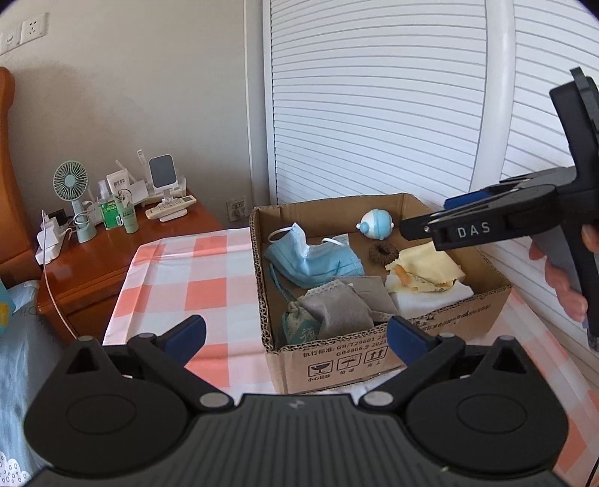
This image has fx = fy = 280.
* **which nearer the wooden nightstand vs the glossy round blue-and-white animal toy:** glossy round blue-and-white animal toy
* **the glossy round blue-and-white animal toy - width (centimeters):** 5
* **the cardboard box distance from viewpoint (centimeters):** 21
